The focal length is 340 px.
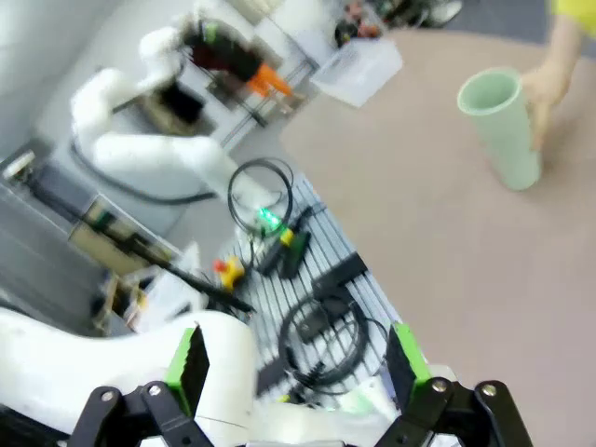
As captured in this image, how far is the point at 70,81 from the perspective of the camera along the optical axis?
3273 millimetres

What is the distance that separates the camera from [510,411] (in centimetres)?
7.7

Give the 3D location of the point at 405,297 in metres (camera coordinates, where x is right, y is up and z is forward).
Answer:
(0.155, -0.090, 0.468)

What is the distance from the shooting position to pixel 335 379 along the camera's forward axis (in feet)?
2.057

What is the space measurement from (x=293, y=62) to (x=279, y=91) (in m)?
0.648

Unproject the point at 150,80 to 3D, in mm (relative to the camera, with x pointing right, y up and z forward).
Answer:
(-526, 549, 1031)

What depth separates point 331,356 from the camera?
0.674 metres

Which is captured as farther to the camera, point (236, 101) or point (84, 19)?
point (236, 101)

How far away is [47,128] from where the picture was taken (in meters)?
3.461

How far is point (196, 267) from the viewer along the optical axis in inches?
47.44

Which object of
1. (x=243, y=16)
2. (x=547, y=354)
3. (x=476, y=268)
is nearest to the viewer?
(x=547, y=354)

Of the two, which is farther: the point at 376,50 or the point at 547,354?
the point at 376,50

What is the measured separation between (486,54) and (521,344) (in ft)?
2.107

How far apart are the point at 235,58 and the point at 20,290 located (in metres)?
3.026

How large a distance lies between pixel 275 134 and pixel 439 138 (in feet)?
10.179

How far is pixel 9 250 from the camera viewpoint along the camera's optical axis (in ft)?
7.331

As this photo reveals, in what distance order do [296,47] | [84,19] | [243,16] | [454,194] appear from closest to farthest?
1. [454,194]
2. [84,19]
3. [243,16]
4. [296,47]

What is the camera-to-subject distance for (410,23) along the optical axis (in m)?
2.614

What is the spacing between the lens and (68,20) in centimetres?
221.7

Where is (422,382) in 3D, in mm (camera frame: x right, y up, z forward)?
(41, -49, 100)

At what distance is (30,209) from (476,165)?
12.984 feet

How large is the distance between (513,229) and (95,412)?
0.481 m

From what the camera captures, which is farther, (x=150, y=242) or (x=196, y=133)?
(x=196, y=133)
